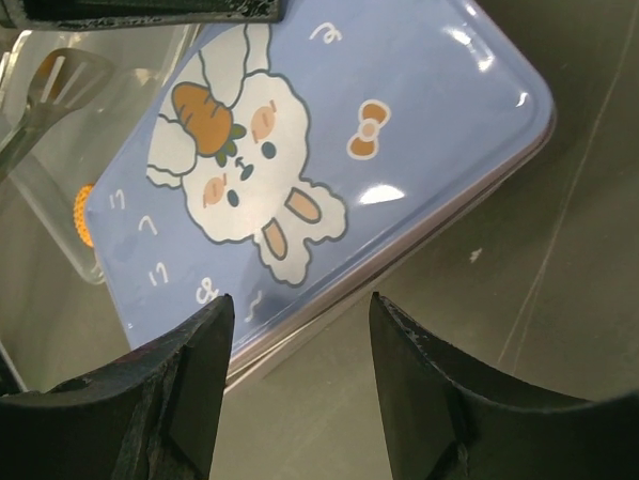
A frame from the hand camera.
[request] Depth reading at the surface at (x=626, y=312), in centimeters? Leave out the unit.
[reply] 14.5
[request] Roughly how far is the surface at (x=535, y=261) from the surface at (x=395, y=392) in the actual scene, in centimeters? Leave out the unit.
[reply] 8.7
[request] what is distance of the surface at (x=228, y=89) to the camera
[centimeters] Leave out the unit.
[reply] 16.2
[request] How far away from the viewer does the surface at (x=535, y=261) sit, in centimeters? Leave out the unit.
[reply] 15.9
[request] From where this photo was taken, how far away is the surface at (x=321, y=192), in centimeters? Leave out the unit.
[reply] 14.4
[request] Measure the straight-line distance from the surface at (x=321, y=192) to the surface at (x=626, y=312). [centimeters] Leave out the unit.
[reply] 11.4
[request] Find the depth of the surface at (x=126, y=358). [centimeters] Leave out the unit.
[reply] 8.9
